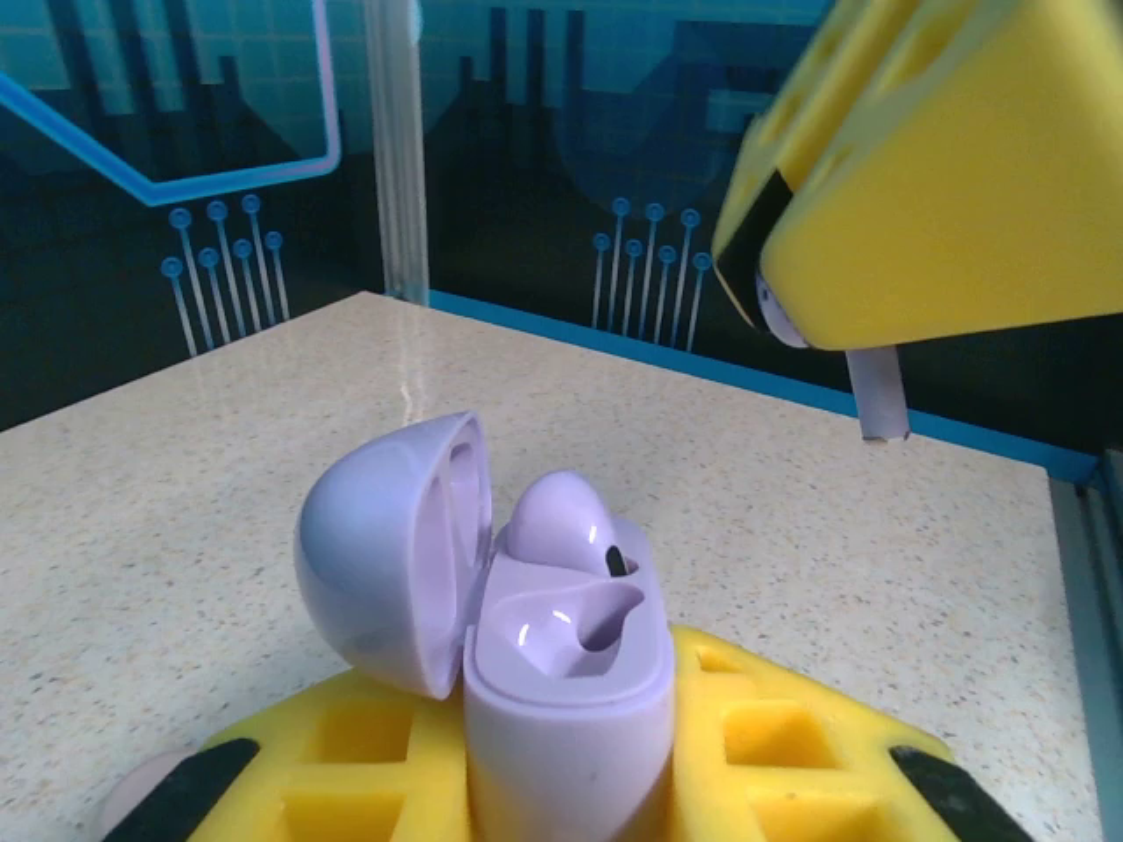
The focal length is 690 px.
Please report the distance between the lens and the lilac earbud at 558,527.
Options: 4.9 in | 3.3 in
3.3 in

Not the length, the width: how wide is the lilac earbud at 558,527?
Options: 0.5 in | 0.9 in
0.5 in

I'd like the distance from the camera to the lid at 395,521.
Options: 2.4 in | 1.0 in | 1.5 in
2.4 in

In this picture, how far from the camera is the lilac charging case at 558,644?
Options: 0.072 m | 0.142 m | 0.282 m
0.072 m

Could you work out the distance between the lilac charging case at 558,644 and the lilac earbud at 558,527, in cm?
1.5 cm

